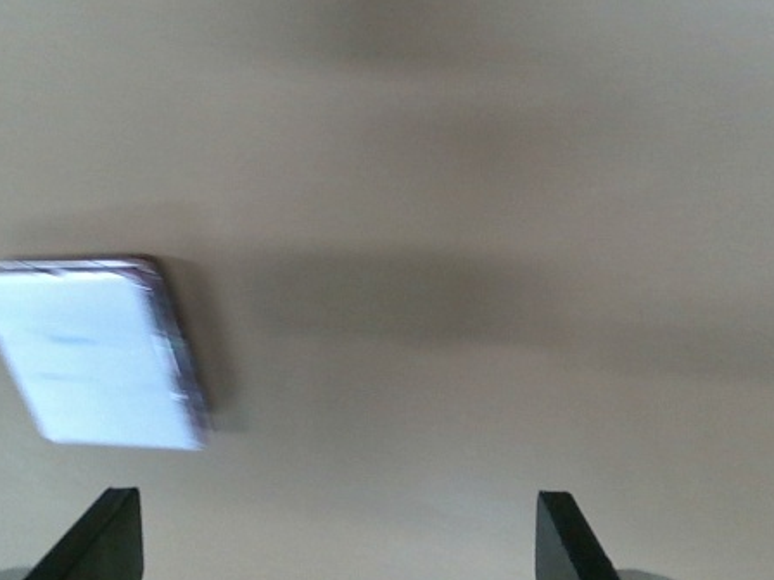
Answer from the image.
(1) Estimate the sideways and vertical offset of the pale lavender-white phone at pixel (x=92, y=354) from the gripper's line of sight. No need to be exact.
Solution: 104 millimetres to the left and 13 millimetres up, then it's aligned.
